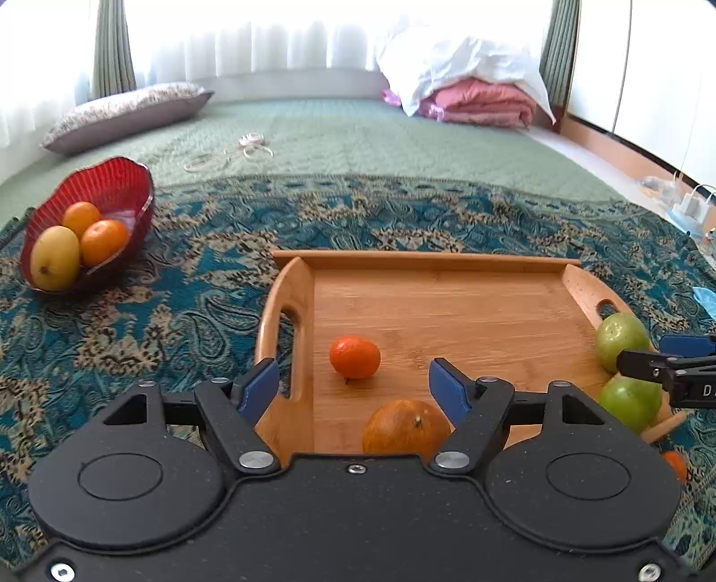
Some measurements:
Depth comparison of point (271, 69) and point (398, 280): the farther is point (271, 69).
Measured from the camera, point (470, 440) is 2.6 inches away.
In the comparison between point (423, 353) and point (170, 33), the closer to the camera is point (423, 353).
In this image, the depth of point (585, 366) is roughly 10.1 inches.
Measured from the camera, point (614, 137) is 41.3 inches away.
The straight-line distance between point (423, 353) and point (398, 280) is 3.7 inches.
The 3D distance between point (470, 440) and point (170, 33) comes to 70.9 inches.
